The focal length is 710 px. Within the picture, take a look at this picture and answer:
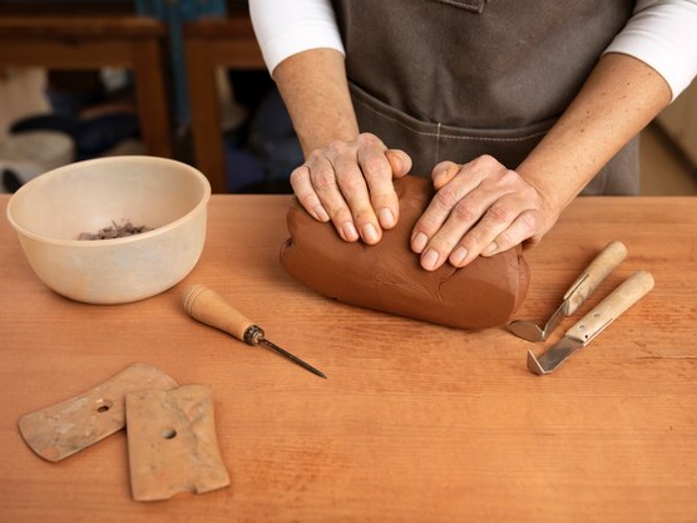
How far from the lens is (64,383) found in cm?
81

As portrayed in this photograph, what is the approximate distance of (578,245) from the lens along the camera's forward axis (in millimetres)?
1062

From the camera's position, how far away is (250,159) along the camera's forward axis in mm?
2855

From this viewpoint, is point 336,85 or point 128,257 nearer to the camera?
point 128,257

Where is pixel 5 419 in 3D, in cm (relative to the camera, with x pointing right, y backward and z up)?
(-37, -76, -17)

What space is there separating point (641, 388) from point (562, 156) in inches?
14.4

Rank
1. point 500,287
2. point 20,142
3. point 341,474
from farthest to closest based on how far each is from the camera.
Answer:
point 20,142 → point 500,287 → point 341,474

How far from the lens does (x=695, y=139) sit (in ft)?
11.0

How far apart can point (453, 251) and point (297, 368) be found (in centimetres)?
23

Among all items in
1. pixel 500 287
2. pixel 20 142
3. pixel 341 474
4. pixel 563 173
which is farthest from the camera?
pixel 20 142

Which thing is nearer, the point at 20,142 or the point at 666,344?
the point at 666,344

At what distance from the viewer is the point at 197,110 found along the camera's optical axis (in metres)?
2.49

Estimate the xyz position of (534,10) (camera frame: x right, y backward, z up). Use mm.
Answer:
(297, -1139, 399)

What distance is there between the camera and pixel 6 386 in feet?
2.64

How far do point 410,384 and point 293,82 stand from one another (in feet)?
1.89

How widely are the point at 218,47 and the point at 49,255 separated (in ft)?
5.56

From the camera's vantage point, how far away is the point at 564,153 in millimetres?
1025

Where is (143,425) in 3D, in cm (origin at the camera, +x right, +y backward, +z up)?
(-21, -73, -17)

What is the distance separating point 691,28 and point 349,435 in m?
0.80

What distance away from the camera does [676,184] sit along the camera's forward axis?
3.33 metres

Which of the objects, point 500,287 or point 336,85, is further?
point 336,85

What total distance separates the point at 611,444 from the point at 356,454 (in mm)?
263

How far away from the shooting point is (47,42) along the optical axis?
8.09 feet
